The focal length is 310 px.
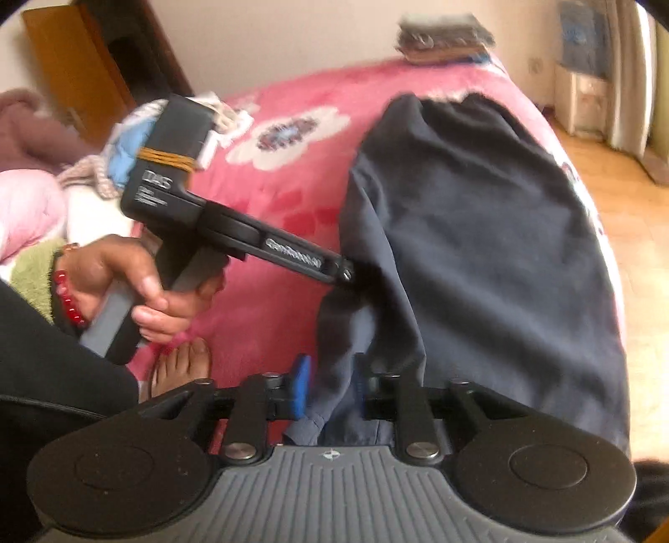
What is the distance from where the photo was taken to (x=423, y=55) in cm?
62.7

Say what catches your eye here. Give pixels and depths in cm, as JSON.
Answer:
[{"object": "dark garment", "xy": [481, 250], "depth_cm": 23.4}]

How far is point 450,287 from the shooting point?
0.720 feet

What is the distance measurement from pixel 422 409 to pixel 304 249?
0.146 metres

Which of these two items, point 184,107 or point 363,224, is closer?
point 184,107

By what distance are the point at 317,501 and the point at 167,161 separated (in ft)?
0.615

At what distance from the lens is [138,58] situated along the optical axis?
5.562 feet

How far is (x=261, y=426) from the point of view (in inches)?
2.56

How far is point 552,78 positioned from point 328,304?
1.874 meters

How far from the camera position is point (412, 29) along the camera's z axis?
1.860 feet

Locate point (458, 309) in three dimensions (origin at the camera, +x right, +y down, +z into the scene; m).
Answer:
(0.089, 0.017, 0.208)

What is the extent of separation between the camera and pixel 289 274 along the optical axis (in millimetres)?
310

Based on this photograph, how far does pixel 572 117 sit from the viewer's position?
3.430 feet

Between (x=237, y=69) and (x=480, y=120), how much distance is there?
193.5 centimetres

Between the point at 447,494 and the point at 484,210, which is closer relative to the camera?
the point at 447,494

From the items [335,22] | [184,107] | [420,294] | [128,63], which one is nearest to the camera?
[184,107]

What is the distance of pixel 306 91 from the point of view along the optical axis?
2.455 feet

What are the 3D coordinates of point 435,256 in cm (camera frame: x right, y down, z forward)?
(8.1, -2.3, 23.9)
